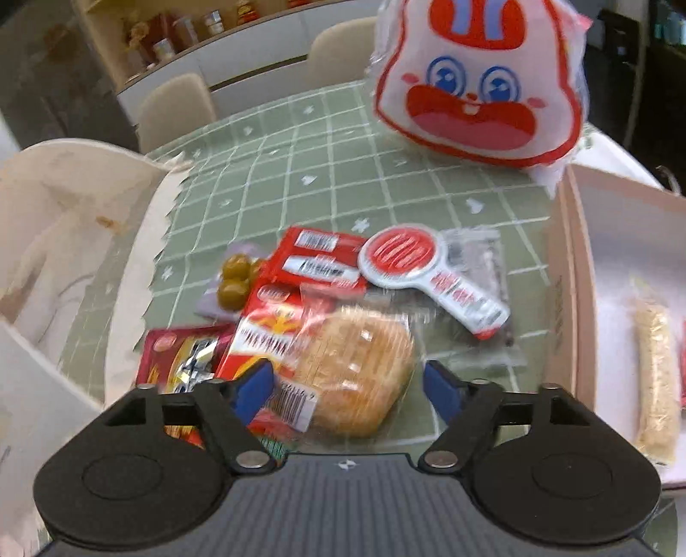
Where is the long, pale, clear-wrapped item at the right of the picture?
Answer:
It is inside the open box at the right edge.
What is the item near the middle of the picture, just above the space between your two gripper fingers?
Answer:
It is a round, golden-brown baked item, like a bun, in a clear wrapper with a barcode label.
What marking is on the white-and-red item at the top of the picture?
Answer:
A cartoon face with big blue eyes
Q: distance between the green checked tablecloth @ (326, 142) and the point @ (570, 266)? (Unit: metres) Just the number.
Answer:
0.326
